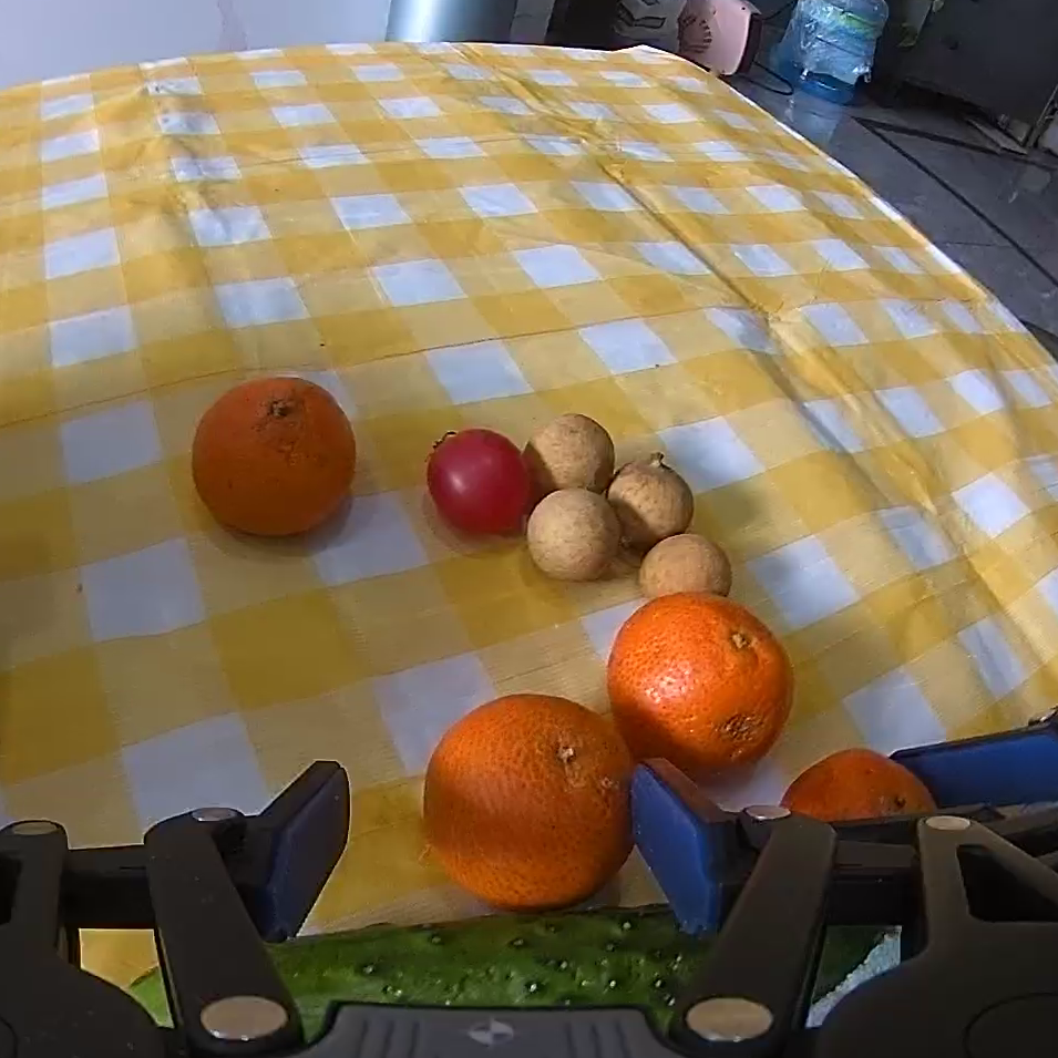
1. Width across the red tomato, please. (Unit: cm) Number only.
3.0
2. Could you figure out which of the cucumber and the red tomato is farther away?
red tomato
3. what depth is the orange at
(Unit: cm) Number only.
15.4
